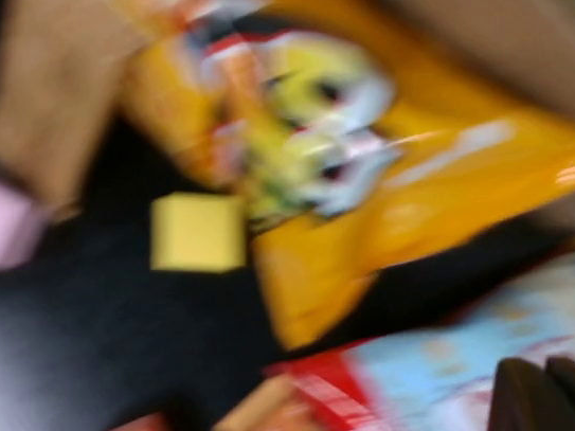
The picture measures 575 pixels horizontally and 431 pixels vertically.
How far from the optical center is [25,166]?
30.6 cm

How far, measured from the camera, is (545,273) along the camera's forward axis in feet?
0.96

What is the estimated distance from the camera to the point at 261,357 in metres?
0.32

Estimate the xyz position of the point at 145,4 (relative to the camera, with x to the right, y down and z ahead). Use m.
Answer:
(-0.055, -0.082, 0.253)

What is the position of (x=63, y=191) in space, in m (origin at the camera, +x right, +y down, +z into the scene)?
(-0.106, -0.011, 0.304)

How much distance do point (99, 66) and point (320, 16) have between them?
0.09 meters

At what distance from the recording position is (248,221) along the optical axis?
0.31m

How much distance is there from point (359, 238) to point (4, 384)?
19.6 centimetres

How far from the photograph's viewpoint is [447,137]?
24.0 centimetres

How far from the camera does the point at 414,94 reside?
0.809 ft

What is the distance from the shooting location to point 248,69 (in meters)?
0.25

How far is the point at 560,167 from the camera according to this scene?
227mm

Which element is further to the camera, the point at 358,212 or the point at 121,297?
the point at 121,297

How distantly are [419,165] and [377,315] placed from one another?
0.10m

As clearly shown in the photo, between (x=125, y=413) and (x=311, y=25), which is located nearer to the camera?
(x=311, y=25)

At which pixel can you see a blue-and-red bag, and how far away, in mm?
[444, 390], 265 mm

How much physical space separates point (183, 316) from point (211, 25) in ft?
0.47
